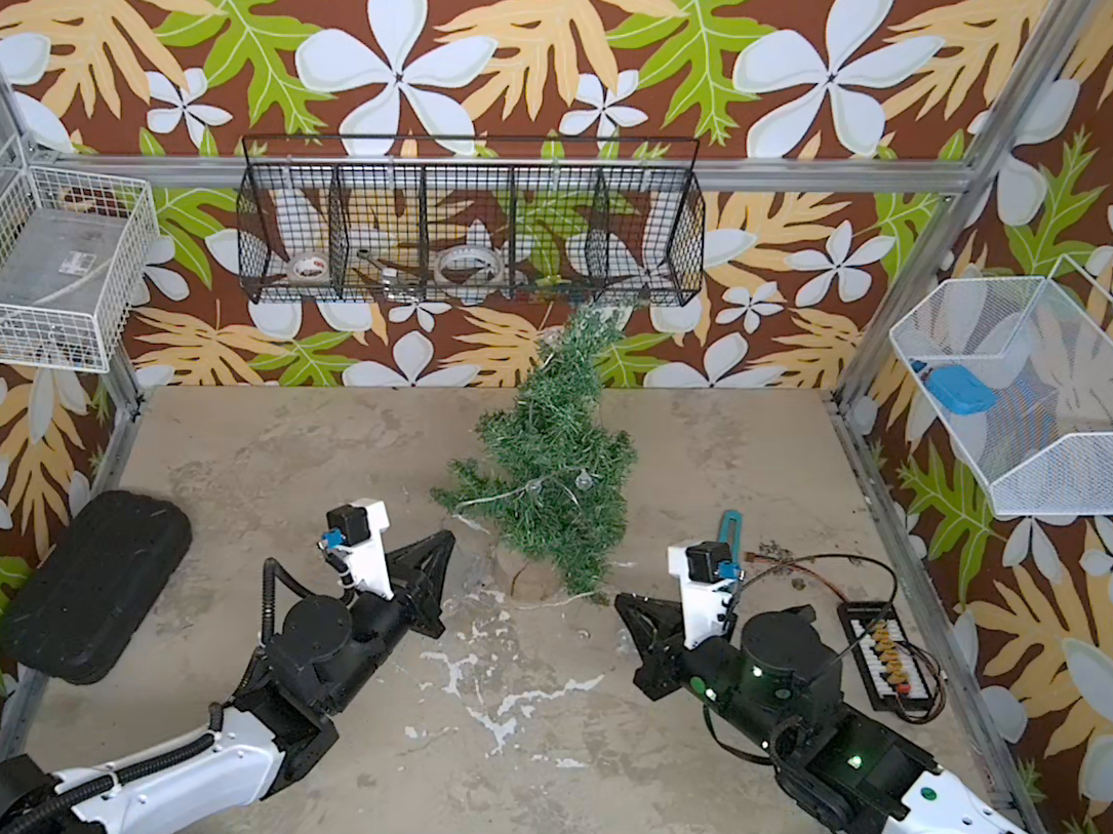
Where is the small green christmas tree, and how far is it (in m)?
(553, 476), 0.786 m
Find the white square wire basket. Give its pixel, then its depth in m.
(47, 265), 0.875 m
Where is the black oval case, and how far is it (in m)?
(82, 606), 0.911 m
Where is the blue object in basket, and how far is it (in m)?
(956, 386), 0.881 m
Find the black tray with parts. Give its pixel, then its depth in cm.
(879, 632), 94.7 cm
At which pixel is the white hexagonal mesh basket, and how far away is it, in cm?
(1086, 410), 80.0 cm
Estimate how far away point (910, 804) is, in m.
0.532
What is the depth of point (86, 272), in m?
0.868
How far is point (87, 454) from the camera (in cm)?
115.6
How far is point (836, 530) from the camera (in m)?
1.074
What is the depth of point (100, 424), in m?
1.198
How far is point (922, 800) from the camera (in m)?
0.533
